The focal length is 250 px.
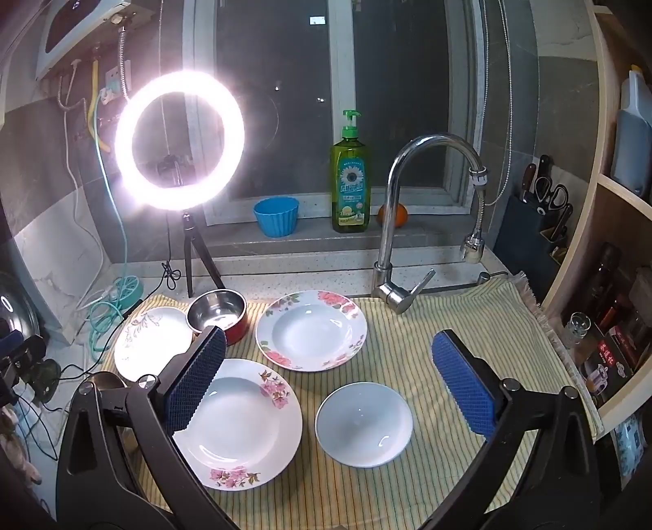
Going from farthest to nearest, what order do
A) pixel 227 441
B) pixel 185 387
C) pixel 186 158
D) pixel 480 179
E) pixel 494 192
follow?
pixel 494 192 > pixel 186 158 > pixel 480 179 > pixel 227 441 > pixel 185 387

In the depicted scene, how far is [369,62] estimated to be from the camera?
47.2cm

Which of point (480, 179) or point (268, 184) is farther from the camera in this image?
point (268, 184)

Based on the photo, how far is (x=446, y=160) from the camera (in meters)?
0.652

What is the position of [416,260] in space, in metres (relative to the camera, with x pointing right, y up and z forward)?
(0.227, -0.006, 0.613)

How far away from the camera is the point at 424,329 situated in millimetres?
407

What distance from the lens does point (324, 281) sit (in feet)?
1.916

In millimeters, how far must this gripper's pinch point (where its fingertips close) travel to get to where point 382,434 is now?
216

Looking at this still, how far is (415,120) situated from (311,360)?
0.627 metres

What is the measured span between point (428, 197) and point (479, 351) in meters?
0.480

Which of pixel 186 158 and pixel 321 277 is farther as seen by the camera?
pixel 321 277

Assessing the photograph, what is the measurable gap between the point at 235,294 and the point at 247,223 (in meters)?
0.290

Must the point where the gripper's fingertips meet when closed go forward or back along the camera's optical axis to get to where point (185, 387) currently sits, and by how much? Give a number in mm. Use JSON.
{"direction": "back", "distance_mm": 60}

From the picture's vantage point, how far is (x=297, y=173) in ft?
2.069

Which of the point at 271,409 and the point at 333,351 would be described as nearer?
the point at 271,409

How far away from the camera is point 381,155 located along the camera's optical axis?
24.72 inches

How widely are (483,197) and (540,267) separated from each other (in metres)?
0.244

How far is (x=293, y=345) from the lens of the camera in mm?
391

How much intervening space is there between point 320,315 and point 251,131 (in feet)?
1.545

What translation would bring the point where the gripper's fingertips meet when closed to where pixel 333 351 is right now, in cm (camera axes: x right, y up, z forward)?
(0.8, -11.0, 24.7)

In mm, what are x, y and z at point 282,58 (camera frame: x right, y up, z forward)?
(-109, 484, 458)

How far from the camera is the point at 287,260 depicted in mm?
597

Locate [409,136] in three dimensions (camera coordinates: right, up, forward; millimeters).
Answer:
(224, 333, 603)

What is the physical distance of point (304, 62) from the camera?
0.469m

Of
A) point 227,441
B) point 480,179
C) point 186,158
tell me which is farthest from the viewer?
point 186,158

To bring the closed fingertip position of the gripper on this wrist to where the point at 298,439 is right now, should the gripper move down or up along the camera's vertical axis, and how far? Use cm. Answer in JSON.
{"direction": "down", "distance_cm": 17.9}

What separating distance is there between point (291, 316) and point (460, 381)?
378 millimetres
